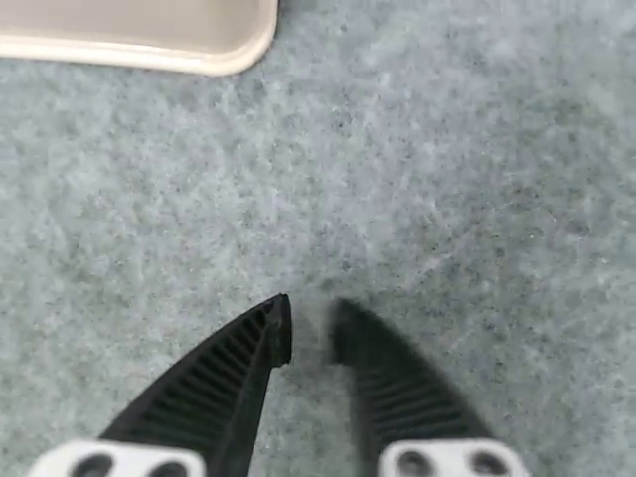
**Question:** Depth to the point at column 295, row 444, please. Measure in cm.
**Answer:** 14.0

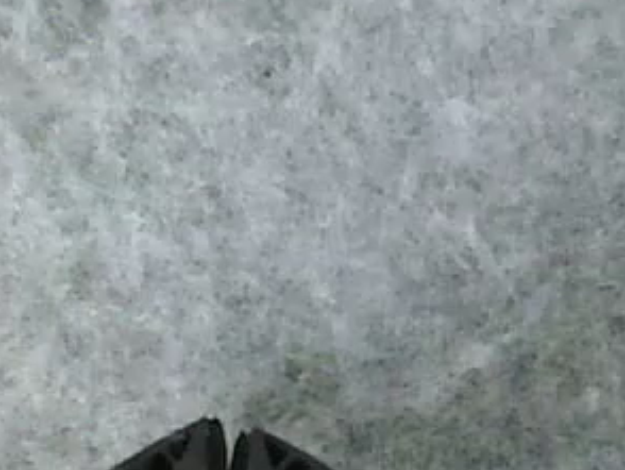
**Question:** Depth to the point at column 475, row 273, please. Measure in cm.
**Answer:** 14.8

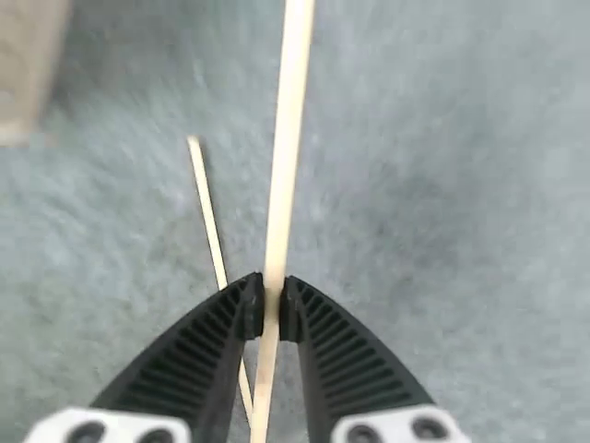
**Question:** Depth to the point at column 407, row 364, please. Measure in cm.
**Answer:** 32.9

